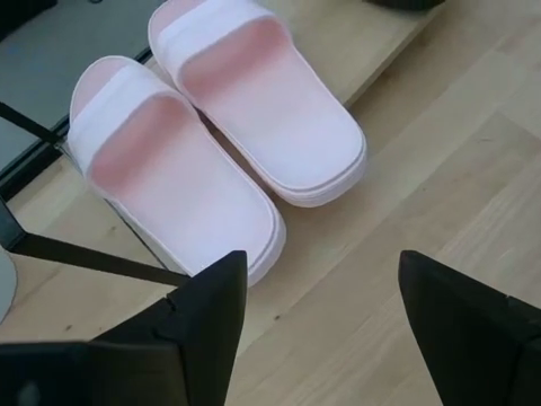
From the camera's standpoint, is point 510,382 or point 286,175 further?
point 286,175

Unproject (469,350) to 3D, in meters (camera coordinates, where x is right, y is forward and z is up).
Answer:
(0.040, 0.069, -0.029)

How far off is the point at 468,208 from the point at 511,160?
0.181ft

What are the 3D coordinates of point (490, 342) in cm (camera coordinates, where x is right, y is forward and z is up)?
(4.0, 6.3, -2.5)

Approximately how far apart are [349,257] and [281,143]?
0.109 m

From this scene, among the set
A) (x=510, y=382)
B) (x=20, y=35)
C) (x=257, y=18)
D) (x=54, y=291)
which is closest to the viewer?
(x=510, y=382)

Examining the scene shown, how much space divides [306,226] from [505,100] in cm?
20.7

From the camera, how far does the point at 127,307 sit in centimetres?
33.7

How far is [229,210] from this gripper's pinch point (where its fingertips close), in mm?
158

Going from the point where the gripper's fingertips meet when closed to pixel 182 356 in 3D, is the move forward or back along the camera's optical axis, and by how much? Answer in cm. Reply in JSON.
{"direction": "back", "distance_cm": 4.8}

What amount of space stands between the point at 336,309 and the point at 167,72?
241 millimetres

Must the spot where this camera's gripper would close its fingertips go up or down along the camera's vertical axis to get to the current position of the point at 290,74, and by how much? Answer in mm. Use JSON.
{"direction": "up", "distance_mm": 121}

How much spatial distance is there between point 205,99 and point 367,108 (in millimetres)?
150

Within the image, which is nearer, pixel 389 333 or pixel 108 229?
pixel 389 333

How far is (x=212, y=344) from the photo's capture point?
7.4 centimetres

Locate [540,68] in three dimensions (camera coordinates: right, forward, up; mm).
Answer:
(240, 307, 120)

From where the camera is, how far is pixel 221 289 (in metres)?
0.080

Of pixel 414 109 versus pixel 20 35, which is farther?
pixel 20 35

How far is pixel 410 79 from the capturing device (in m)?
0.338

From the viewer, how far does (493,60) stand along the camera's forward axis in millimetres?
322

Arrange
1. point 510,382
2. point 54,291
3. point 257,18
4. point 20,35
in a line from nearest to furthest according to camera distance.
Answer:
point 510,382
point 257,18
point 54,291
point 20,35

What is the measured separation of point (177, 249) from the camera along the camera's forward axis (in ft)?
0.853

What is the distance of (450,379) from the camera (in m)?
0.077

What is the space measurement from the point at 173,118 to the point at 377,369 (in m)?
0.246

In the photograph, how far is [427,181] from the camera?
30.1 cm

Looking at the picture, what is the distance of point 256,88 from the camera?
293mm

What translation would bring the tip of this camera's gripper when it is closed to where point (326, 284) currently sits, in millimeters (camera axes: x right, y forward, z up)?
(29, 186, -46)
